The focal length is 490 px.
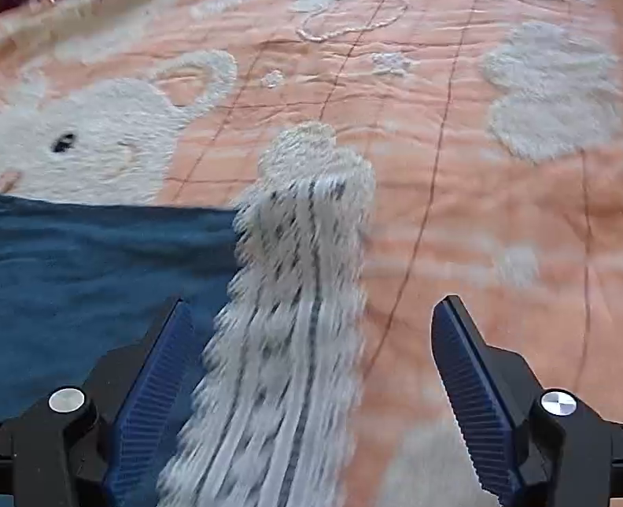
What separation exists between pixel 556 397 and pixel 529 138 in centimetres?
19.9

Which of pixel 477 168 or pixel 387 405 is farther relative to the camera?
pixel 477 168

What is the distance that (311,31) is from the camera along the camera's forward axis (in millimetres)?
378

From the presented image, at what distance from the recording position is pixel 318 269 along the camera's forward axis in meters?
0.208

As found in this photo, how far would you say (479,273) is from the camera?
7.91 inches

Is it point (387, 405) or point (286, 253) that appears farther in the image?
point (286, 253)

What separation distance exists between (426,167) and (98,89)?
336mm

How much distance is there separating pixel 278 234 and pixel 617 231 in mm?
158

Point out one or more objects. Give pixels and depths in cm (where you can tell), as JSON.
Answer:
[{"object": "blurred lace hem", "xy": [278, 373]}, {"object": "pants", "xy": [10, 294], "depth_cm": 25.4}]

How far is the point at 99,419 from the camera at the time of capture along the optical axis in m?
0.074

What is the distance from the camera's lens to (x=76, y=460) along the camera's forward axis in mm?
66

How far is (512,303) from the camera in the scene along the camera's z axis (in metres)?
0.187

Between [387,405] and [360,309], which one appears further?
[360,309]

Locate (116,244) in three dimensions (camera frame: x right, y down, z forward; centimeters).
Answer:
(-11.2, -0.3, 26.3)

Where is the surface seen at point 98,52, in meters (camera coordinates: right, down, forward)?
(-0.247, -0.225, 0.484)

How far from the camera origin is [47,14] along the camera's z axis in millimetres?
561

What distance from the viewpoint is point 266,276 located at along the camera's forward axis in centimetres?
21.4

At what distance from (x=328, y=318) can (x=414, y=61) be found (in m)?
0.208
